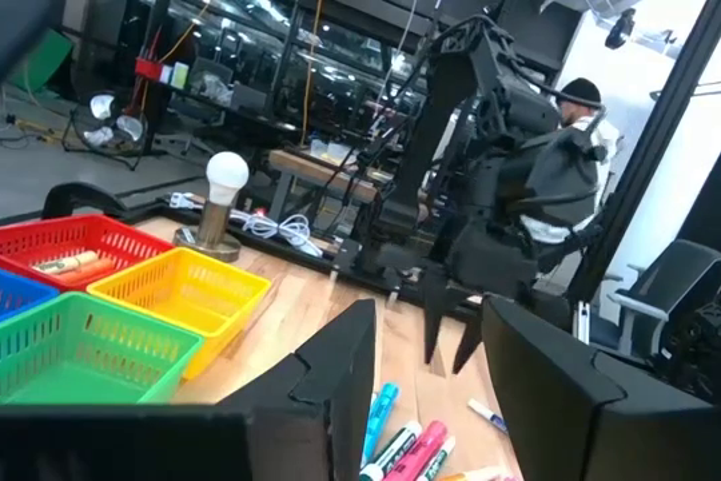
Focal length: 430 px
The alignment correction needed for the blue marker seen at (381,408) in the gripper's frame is 24 millimetres to the left and 237 millimetres down.
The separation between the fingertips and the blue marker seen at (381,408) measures 341 millimetres.
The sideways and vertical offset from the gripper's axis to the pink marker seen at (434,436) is 26 millimetres to the right and 248 millimetres down.
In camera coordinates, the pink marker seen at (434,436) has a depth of 399 millimetres.
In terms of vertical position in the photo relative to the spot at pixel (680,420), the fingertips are further up.
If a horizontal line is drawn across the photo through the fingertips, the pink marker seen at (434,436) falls below it.
